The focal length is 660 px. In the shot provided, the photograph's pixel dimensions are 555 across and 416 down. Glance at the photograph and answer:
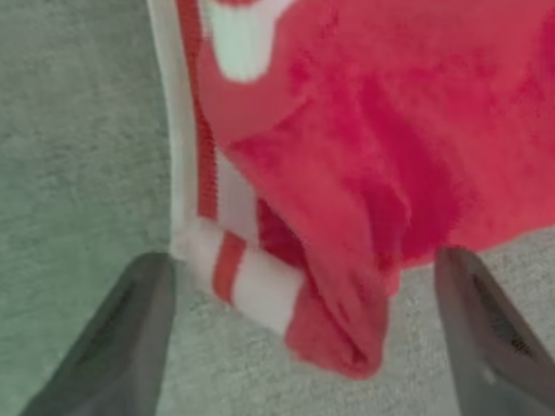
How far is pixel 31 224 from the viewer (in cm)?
12.5

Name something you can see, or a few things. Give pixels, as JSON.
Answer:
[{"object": "garment", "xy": [479, 98]}]

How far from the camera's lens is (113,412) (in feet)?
0.264

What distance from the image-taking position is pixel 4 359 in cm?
12.7

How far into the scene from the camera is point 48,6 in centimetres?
11.9

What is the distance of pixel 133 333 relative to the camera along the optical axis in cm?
9.0

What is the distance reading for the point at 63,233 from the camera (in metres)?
0.127

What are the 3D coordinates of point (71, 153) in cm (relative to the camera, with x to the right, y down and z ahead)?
(-3.8, -1.0, 12.5)

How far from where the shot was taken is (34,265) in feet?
0.414

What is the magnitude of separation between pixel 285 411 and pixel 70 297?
57mm

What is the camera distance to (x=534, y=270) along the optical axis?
6.78 inches

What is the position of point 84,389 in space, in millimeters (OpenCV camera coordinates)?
(-23, 22, 80)
